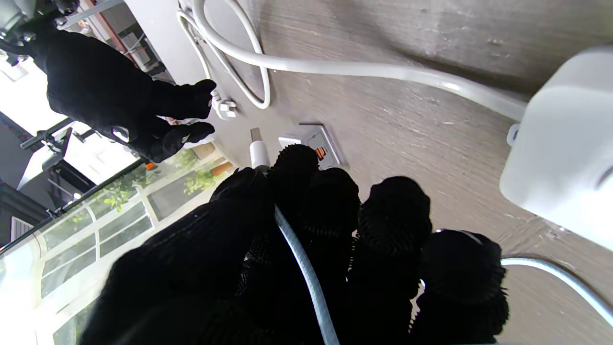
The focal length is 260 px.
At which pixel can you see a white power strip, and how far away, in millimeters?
(565, 144), 73 millimeters

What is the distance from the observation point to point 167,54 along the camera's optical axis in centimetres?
58.7

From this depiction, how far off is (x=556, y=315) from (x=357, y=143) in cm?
16.2

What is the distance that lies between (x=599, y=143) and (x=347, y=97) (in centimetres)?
13.6

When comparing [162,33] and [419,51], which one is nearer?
[419,51]

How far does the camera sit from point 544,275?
0.138 m

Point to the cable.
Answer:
(304, 267)

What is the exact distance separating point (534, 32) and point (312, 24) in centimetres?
12.1

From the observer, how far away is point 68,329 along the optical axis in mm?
578

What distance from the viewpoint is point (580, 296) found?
12.8 centimetres

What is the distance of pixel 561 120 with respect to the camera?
0.232 ft

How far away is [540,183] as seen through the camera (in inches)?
3.33

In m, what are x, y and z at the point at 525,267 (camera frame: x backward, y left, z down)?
(-0.147, -0.128, 0.048)

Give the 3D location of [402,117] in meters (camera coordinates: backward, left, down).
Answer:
(-0.155, -0.061, -0.039)

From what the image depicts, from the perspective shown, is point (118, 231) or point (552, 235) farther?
point (118, 231)

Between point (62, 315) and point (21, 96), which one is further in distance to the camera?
point (21, 96)

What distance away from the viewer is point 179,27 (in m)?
0.414

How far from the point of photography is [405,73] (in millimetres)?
122

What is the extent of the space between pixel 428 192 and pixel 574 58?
4.32 inches
